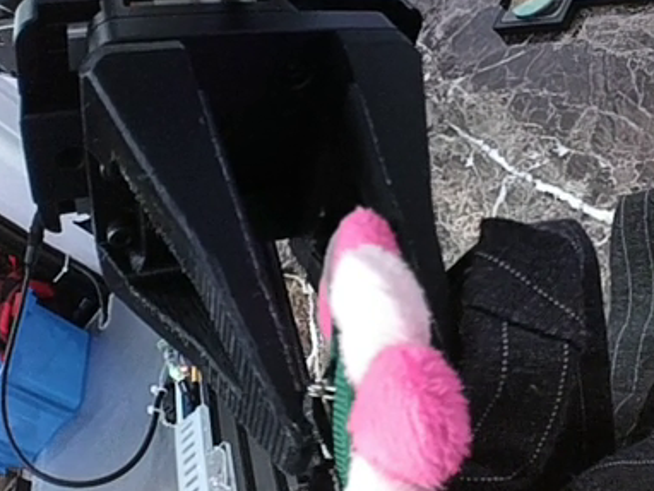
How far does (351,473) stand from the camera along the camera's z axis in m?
0.07

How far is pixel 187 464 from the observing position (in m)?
0.44

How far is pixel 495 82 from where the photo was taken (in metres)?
0.39

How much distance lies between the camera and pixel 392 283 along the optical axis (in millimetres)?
76

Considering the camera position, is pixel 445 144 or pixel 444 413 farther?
pixel 445 144

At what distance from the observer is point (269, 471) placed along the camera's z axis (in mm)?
371

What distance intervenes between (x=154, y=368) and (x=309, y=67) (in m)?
0.51

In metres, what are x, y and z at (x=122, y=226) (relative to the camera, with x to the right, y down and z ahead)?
(-0.048, -0.004, 0.133)

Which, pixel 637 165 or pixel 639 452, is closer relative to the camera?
pixel 639 452

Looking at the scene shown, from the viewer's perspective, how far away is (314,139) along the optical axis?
0.14 metres

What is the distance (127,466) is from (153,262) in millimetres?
410

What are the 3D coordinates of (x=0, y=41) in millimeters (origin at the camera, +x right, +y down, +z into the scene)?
(-148, -86, 223)

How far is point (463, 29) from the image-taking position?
459mm

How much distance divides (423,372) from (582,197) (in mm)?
259

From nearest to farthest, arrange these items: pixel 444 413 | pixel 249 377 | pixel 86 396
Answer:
1. pixel 444 413
2. pixel 249 377
3. pixel 86 396

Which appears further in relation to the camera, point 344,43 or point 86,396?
point 86,396

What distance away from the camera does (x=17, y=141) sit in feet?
1.34

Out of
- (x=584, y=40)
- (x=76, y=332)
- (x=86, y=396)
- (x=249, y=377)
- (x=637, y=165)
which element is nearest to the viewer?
(x=249, y=377)

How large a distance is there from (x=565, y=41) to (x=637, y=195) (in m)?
0.17

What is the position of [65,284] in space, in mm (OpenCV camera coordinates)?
(-369, 61, 775)

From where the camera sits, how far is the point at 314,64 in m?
0.13

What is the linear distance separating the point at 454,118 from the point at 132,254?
0.32 m

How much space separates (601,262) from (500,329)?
191mm
